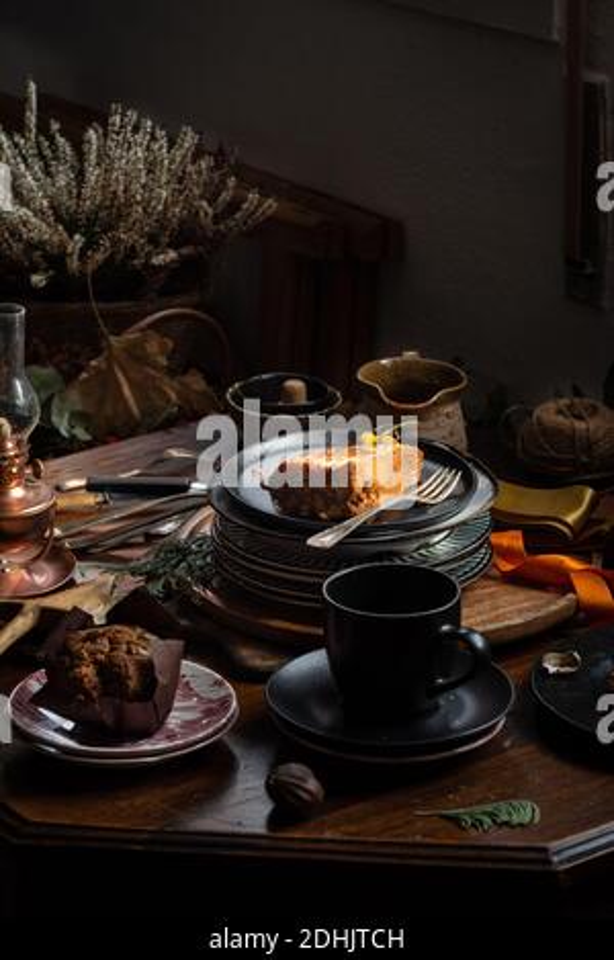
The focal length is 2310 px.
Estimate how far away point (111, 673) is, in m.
1.455
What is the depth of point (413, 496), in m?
1.629
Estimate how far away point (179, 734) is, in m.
1.456
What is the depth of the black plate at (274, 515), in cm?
165.5
